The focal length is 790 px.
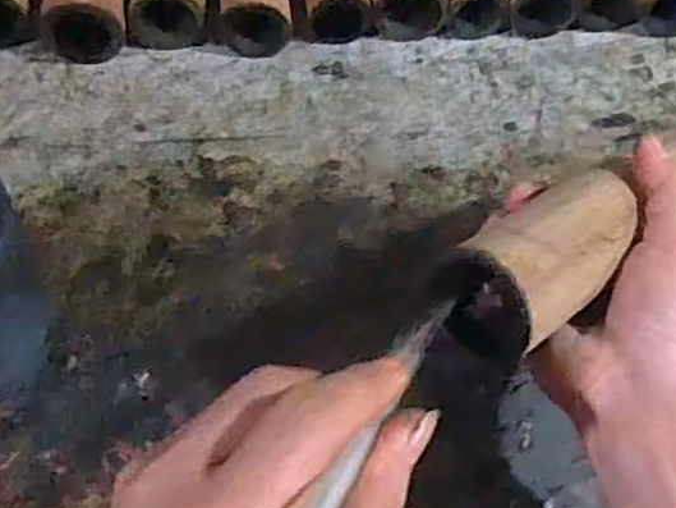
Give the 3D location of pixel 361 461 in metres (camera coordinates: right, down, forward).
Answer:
(0.007, 0.061, 0.239)

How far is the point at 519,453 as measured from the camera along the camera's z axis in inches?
17.27

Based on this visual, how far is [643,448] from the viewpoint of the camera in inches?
12.97

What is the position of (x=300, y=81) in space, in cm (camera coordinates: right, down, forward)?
(-2.7, -12.7, 57.9)

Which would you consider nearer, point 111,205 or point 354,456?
point 354,456

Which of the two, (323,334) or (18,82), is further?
(18,82)

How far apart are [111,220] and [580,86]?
35.0 centimetres

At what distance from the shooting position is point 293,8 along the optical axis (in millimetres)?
590

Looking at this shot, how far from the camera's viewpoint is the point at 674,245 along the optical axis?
0.35m

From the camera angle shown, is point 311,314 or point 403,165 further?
point 403,165

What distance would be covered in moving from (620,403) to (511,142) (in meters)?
0.26

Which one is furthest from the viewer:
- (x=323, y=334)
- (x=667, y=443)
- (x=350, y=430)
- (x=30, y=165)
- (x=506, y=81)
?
(x=506, y=81)

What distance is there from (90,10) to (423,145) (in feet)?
0.84

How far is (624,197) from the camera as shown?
37.2 cm

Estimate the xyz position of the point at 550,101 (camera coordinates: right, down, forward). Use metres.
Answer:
(0.156, -0.112, 0.578)

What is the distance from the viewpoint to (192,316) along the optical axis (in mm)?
469

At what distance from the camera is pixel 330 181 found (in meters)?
0.53

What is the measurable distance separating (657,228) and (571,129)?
222 mm

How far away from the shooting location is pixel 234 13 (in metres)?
0.56

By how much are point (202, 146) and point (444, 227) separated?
0.571 ft

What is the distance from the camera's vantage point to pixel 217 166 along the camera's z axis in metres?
0.53

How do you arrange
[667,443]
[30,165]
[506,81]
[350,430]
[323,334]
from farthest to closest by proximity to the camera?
[506,81] → [30,165] → [323,334] → [667,443] → [350,430]

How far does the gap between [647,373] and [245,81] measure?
0.36 m
